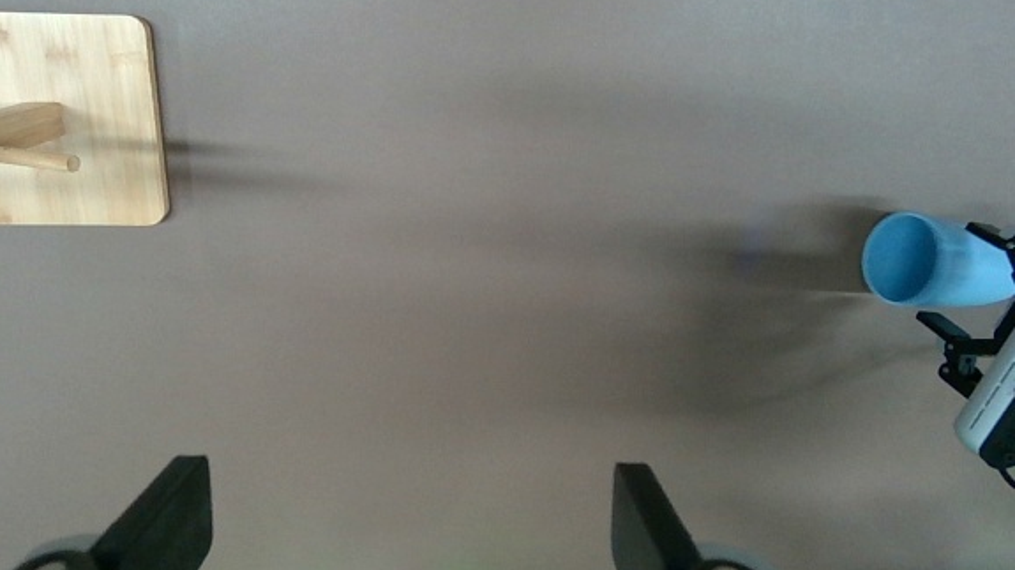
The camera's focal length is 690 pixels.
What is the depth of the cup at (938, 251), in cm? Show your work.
Real size ≈ 7.1 cm
Opposite edges: (938, 219), (938, 306)
Apparent size = 306 - 219 = 87 px
Depth = focal length · real size / apparent size = 690 · 7.1 / 87 = 56.3 cm
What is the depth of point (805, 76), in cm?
55.9
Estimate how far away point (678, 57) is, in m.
0.55
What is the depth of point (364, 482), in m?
0.65
